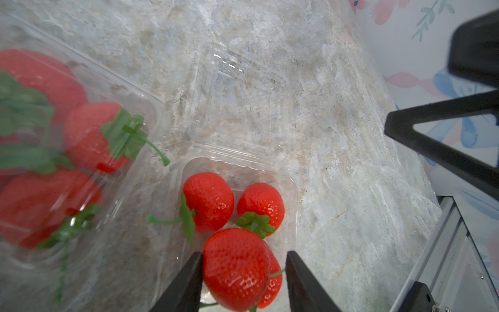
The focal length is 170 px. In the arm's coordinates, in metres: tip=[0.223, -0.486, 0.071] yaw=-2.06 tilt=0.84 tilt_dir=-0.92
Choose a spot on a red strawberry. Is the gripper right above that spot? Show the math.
Red strawberry: pixel (236, 262)
Where the gripper would land: (245, 257)
Gap right in the picture ≈ -0.008 m
Gap up in the picture ≈ 0.000 m
Picture right, in the arm's axes = (cos(yaw), sin(yaw)) = (cos(-2.06), sin(-2.06)) = (-0.470, -0.883)
Picture up, in the arm's axes = (-sin(yaw), cos(yaw)) = (0.883, -0.470)
Move = gap right × picture right + gap up × picture up = -0.008 × (-0.470, -0.883) + 0.000 × (0.883, -0.470) = (0.004, 0.007) m
Target = tip + move = (0.223, -0.486) + (0.004, 0.007) = (0.227, -0.479) m
Distance to move = √(0.004² + 0.007²) = 0.008 m
Lined up (within 0.02 m)? 0.008 < 0.02, so yes
